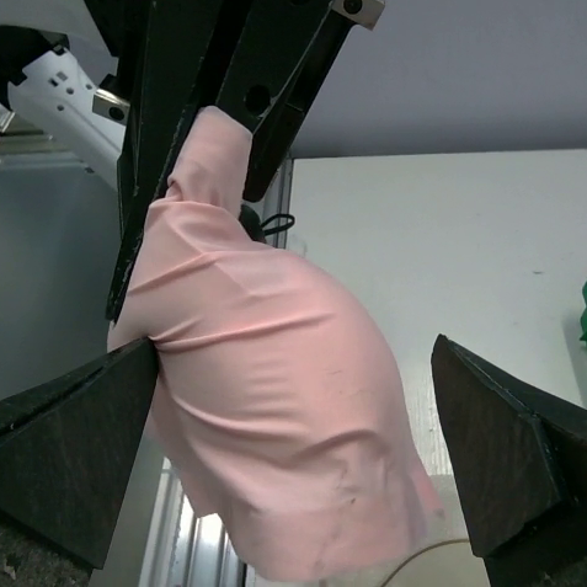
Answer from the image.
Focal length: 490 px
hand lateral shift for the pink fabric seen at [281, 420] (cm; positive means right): -0.2
